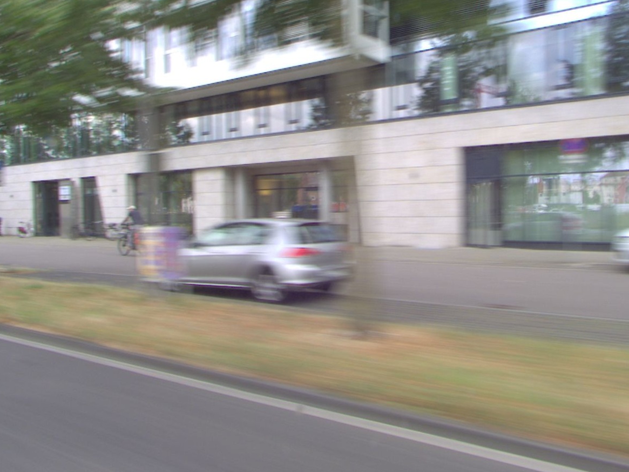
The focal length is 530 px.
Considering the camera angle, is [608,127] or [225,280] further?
[608,127]

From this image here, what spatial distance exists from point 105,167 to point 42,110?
21.0 meters

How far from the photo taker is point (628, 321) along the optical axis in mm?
7366

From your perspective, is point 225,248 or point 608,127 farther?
point 608,127

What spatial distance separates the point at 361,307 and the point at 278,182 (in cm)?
2457

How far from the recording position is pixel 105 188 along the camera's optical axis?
110 feet

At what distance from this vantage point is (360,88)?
232 inches

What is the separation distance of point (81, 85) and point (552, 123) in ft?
44.5

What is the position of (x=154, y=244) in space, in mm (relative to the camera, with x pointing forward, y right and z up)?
(9091, -2585, -131)

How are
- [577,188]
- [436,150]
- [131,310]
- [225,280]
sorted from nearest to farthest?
[131,310]
[225,280]
[577,188]
[436,150]

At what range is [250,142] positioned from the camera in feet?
83.4

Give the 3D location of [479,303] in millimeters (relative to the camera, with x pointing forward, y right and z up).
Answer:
(9226, 2956, -1154)

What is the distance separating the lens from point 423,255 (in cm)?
1686

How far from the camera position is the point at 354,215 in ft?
19.4

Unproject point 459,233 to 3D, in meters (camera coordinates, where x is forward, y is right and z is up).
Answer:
(18.85, 5.29, 0.10)

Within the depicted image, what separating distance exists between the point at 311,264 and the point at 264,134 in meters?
17.0

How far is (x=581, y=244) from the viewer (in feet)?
53.4

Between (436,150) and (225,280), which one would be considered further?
(436,150)

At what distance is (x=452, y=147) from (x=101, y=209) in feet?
82.4

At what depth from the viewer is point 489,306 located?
8.94 meters

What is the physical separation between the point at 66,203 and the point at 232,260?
28.6 metres

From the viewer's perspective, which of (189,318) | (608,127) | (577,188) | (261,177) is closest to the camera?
(189,318)

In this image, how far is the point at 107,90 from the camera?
11.0 m
